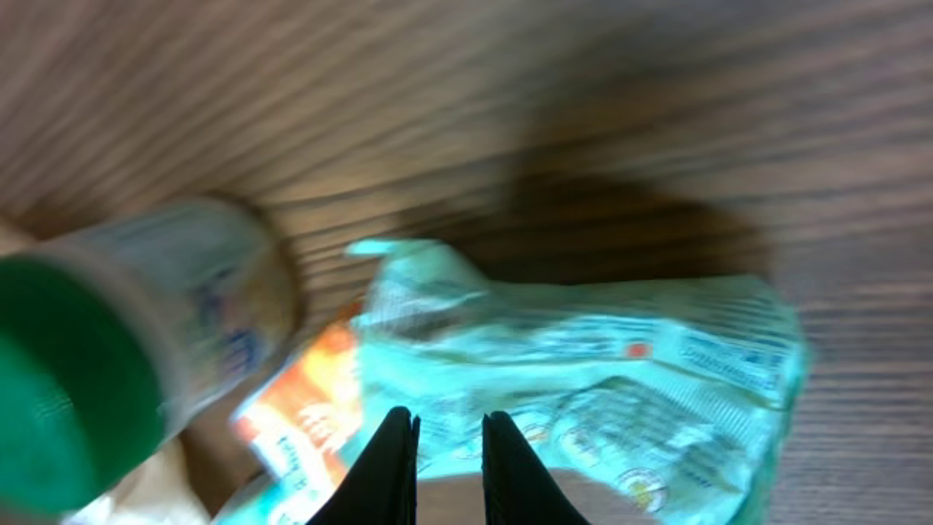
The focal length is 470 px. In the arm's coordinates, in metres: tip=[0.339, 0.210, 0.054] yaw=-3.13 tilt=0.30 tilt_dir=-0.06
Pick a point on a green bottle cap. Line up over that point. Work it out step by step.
Green bottle cap: pixel (82, 428)
Spot straight below the gripper: (497, 351)
Offset right in the picture ≈ -0.084 m
Offset up in the picture ≈ -0.007 m
Picture right, in the arm's axes = (cos(yaw), sin(yaw)) = (cos(-3.13), sin(-3.13)) = (-1.000, -0.012)
Picture up, in the arm's axes = (-sin(yaw), cos(yaw)) = (0.012, -1.000)
Move = offset right × picture right + offset up × picture up = -0.084 × (-1.000, -0.012) + (-0.007) × (0.012, -1.000) = (0.084, 0.008) m
Target = tip + move = (0.339, 0.210) + (0.084, 0.008) = (0.423, 0.218) m
Length of the move = √(0.084² + 0.008²) = 0.084 m
Lined up already (within 0.02 m)? 0.084 ≥ 0.02, so no
